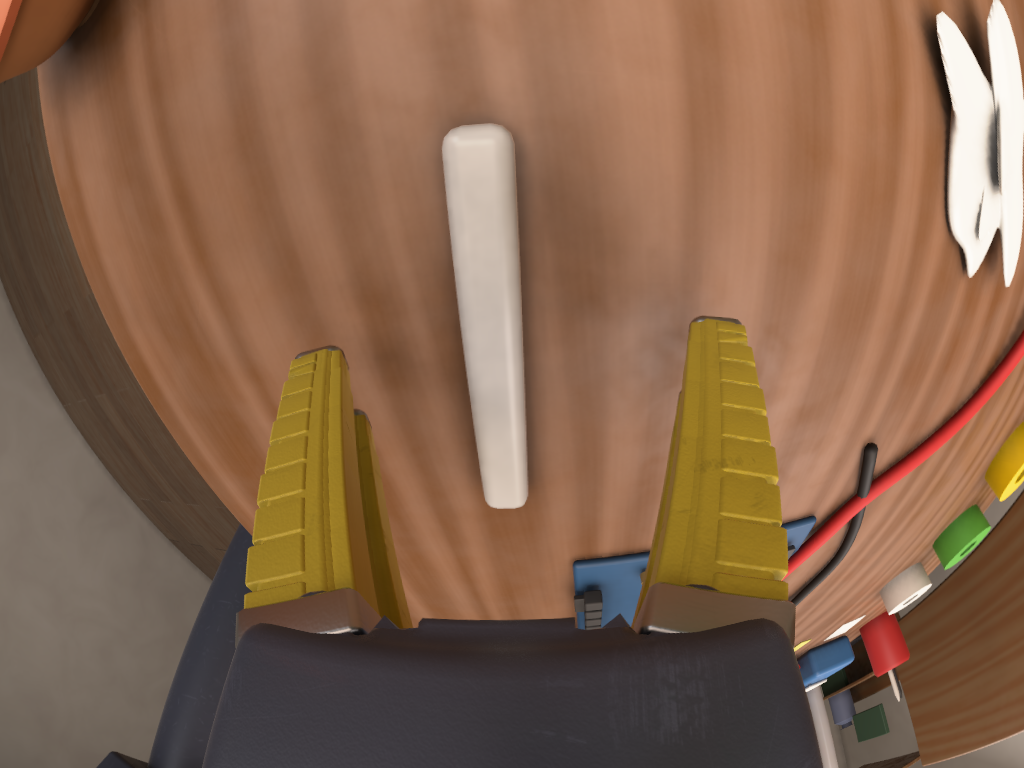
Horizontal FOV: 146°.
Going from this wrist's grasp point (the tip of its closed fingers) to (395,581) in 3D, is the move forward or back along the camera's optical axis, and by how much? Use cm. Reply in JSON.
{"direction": "back", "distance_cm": 5.1}

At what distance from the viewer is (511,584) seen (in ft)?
1.053

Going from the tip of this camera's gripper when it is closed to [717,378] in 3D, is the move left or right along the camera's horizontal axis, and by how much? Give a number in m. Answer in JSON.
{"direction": "right", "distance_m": 0.053}

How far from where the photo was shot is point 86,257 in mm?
147

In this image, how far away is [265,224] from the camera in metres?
0.149

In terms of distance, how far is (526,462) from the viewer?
8.39 inches

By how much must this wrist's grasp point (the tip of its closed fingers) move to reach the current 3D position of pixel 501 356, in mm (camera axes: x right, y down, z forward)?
(-6, -9, 20)

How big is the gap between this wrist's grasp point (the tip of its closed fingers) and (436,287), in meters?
0.057

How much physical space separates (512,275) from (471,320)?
0.025m

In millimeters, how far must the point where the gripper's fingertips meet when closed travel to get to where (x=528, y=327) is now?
40

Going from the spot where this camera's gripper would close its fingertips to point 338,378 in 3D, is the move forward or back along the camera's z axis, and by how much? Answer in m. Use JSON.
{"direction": "back", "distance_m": 0.028}

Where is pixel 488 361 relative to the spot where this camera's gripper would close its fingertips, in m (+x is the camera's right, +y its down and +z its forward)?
(-0.012, -0.007, 0.022)

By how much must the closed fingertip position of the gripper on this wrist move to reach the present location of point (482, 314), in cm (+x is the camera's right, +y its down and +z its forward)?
(-1.3, -2.5, 0.9)

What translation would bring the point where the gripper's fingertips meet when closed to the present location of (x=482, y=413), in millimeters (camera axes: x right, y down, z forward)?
(-15, 16, 39)

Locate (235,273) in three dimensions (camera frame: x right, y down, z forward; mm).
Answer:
(-138, -55, 162)

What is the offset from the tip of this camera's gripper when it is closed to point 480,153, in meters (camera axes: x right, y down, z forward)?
(-0.012, -0.076, -0.027)

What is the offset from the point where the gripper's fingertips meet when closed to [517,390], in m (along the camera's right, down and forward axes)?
(0.001, 0.005, 0.033)

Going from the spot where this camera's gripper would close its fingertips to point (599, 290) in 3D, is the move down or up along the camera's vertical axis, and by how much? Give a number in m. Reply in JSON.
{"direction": "up", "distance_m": 0.038}

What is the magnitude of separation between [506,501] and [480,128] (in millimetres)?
186

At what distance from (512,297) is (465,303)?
0.73 inches
